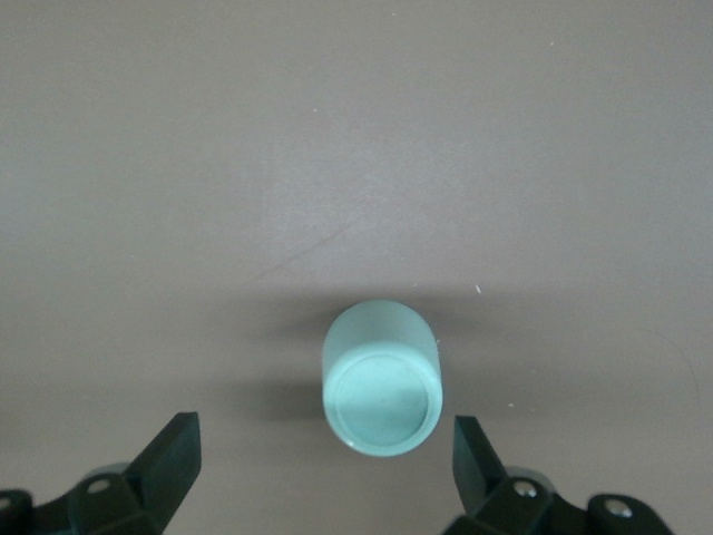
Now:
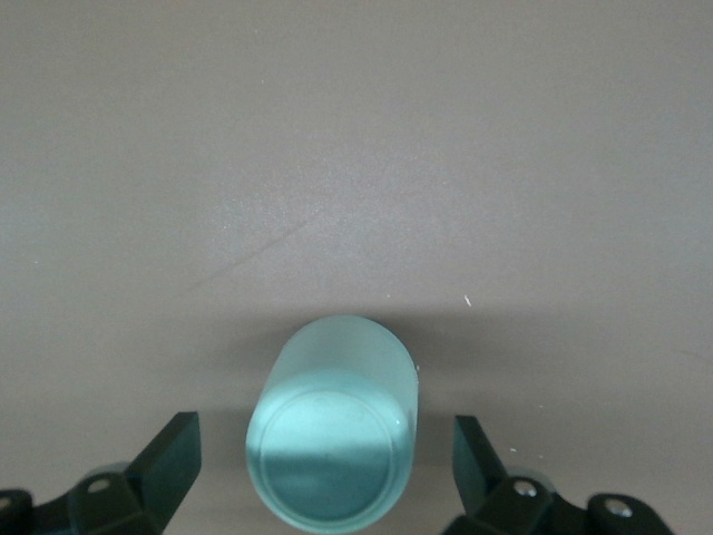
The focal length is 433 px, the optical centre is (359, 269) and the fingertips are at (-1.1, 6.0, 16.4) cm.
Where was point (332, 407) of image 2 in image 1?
[386, 368]
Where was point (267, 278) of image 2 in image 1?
[319, 269]
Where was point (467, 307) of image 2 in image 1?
[477, 293]
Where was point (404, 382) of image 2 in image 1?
[433, 351]
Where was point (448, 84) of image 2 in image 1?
[465, 113]
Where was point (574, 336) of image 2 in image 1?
[561, 317]
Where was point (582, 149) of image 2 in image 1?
[572, 167]
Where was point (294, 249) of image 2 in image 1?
[340, 246]
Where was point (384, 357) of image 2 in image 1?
[419, 332]
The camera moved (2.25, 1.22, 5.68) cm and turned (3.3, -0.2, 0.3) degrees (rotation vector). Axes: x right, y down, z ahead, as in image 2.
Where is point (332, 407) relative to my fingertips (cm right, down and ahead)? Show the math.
In image 1: (386, 368)
Lens distortion: small
Corrected for the turn = (386, 368) rotated by (-3.3, 0.2, -0.3) degrees = (389, 394)
Shift in x = 389 - 332 = 57 px
Pixels from centre = 389 - 359 = 30 px
Depth = (focal length × move right - pixels from centre × move ahead) / shift = (433 × 2.25 - 30 × 5.68) / 57 = (974.25 - 170.4) / 57 = 803.85 / 57 = 14.1 cm
Right of the camera = (x - centre x) × depth / focal length = (332 - 359) × 14.1 / 433 = -0.9 cm
Down from the camera = (y - centre y) × depth / focal length = (407 - 269) × 14.1 / 433 = 4.5 cm
Offset = (right, down, depth) - fingertips = (-0.9, 4.5, 14.1) - (-1.1, 6.0, 16.4) = (0.2, -1.5, -2.3) cm
Would closing now pinch that exact spot? maybe
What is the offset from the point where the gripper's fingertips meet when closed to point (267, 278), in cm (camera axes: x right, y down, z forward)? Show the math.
In image 1: (319, 269)
Lens distortion: small
Corrected for the turn = (319, 269) rotated by (-3.3, 0.2, -0.3) degrees = (321, 294)
Shift in x = 321 - 267 = 54 px
Pixels from centre = 321 - 359 = -38 px
Depth = (focal length × move right - pixels from centre × move ahead) / shift = (433 × 2.25 - (-38) × 5.68) / 54 = (974.25 - (-215.84)) / 54 = 1190.09 / 54 = 22.0 cm
Right of the camera = (x - centre x) × depth / focal length = (267 - 359) × 22.0 / 433 = -4.7 cm
Down from the camera = (y - centre y) × depth / focal length = (278 - 269) × 22.0 / 433 = 0.5 cm
Offset = (right, down, depth) - fingertips = (-4.7, 0.5, 22.0) - (-1.1, 6.0, 16.4) = (-3.6, -5.5, 5.6) cm
Would closing now pinch that exact spot? no
